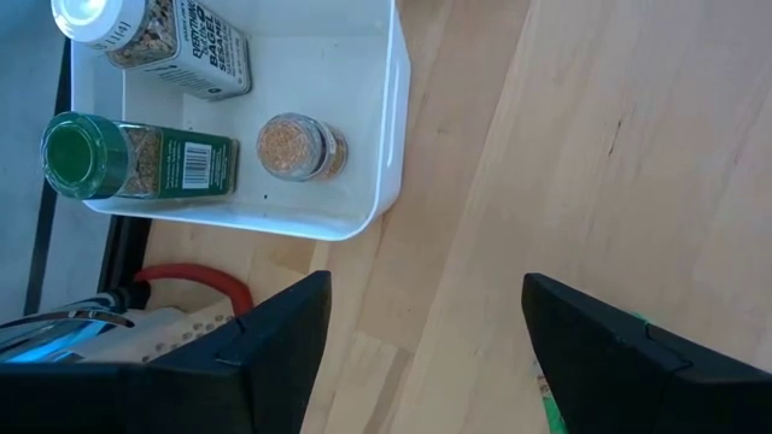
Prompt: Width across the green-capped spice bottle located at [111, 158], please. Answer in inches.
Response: 1.6 in

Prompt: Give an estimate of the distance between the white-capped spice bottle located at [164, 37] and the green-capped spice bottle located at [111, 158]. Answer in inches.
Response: 2.8 in

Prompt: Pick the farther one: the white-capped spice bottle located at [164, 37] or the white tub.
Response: The white tub

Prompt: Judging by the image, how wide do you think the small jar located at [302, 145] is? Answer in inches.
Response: 1.5 in

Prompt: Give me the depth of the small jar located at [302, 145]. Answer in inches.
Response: 8.6 in

